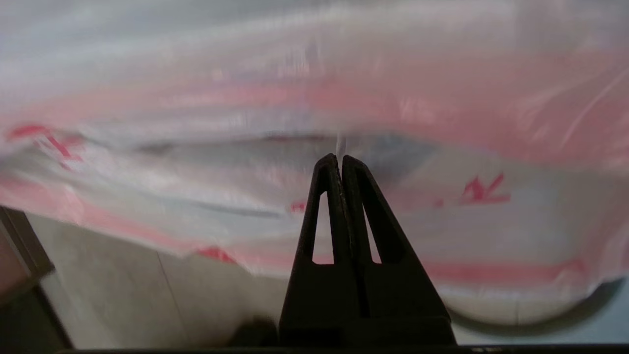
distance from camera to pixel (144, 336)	697 mm.
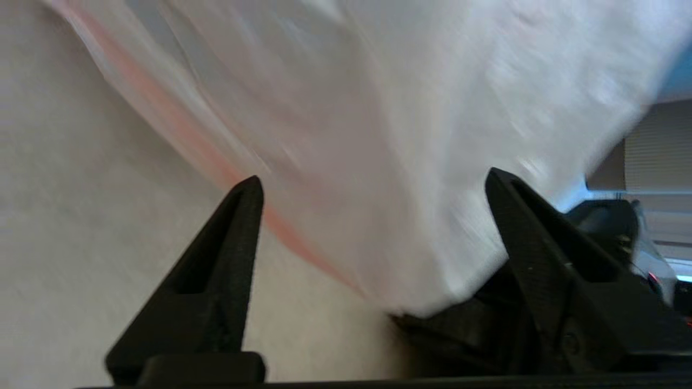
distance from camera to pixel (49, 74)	233 mm.
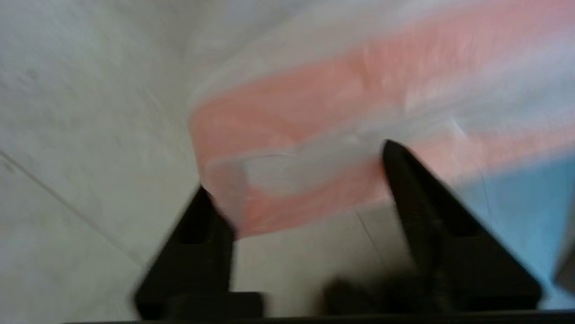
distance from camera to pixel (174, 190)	383 mm.
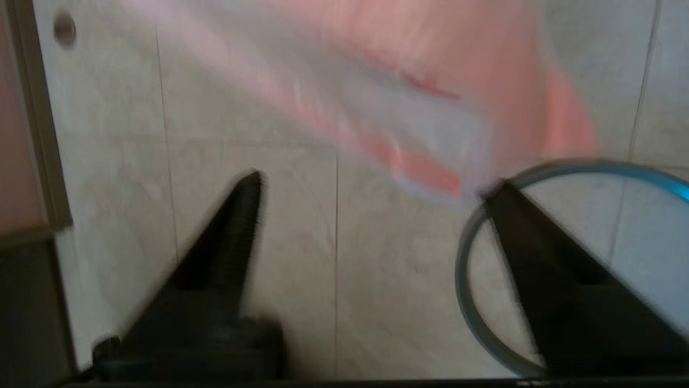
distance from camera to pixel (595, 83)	314 mm.
